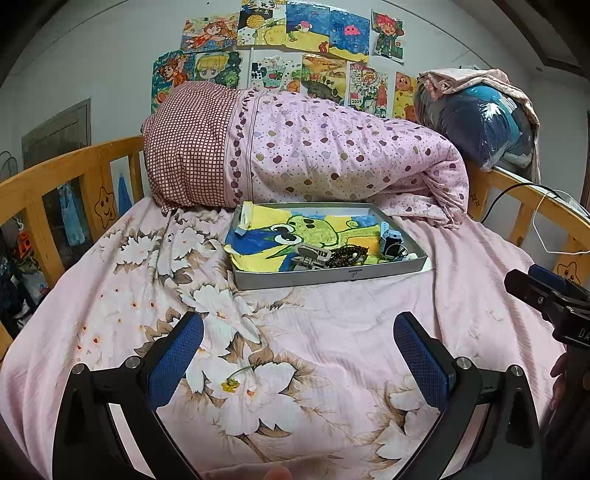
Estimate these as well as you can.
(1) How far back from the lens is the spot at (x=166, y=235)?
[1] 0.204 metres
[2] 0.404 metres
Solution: [2] 0.404 metres
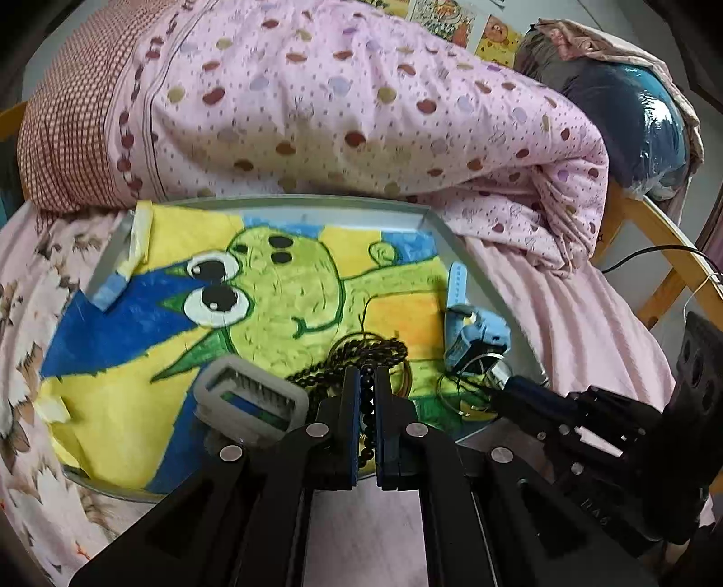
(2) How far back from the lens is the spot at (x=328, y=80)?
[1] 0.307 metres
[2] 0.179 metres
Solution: [2] 0.179 metres
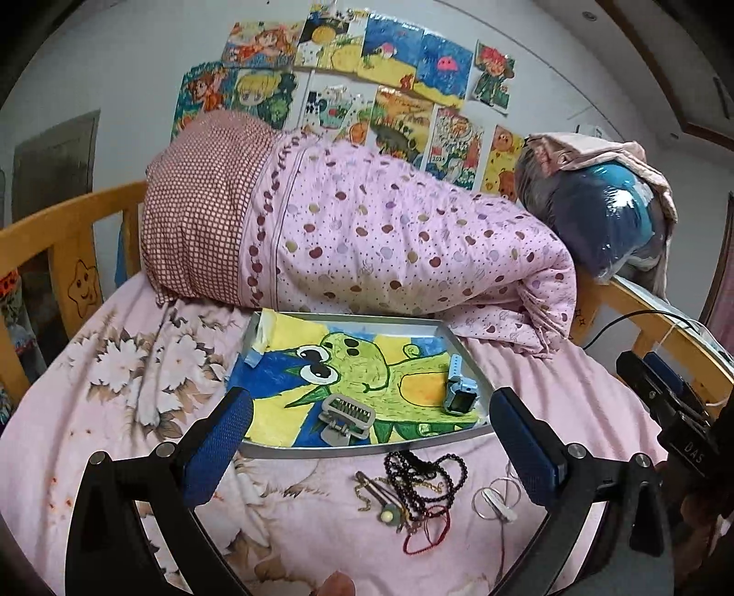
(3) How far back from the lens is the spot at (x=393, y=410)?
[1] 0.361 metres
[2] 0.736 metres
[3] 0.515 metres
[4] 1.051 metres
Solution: [1] 0.361 metres
